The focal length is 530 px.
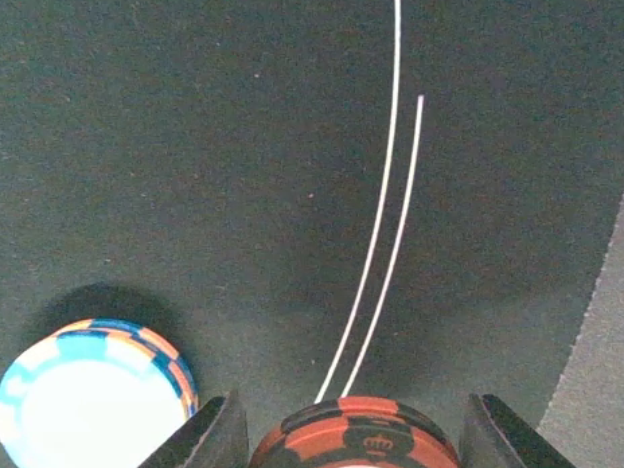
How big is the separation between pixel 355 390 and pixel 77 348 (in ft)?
0.202

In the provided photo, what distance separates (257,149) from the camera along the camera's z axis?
0.112 meters

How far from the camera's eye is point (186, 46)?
0.353 feet

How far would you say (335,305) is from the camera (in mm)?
119

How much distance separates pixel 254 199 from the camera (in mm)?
114

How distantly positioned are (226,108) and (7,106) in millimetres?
45

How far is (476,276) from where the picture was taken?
11.7cm

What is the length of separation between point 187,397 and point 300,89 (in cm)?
7.0

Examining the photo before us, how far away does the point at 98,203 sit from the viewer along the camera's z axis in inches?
4.51

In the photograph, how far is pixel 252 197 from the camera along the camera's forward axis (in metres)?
0.114

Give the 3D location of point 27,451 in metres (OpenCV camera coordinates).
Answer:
(-0.061, 0.047, 0.114)

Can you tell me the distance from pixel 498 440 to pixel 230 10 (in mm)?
91

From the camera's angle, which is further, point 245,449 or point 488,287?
point 488,287

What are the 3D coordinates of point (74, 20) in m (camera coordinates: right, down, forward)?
(-0.047, -0.043, 0.107)

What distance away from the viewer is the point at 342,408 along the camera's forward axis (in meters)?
0.087

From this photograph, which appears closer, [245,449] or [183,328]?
[245,449]

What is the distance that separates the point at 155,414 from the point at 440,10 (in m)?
0.104

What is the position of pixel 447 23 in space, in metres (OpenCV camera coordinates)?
(0.028, -0.043, 0.106)

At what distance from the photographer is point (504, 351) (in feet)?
0.396

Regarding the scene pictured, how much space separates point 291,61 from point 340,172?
2.5 centimetres
